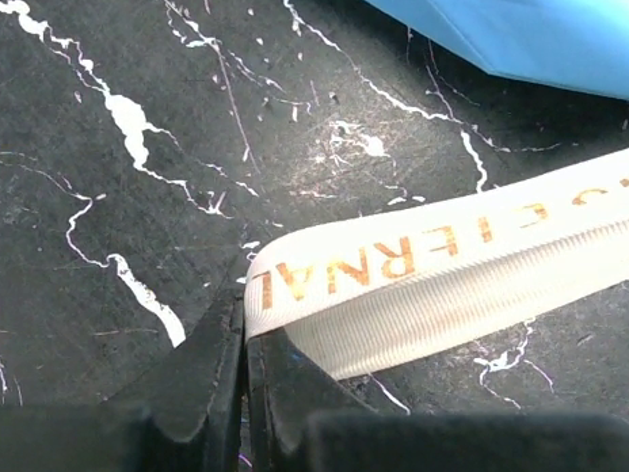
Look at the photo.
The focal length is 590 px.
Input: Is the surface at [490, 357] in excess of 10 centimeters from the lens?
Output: yes
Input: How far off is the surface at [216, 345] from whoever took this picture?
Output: 10.4 centimeters
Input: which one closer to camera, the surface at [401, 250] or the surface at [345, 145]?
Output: the surface at [401, 250]
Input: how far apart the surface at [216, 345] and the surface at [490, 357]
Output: 12.0 centimeters
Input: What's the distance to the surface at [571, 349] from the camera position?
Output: 19.5 centimeters
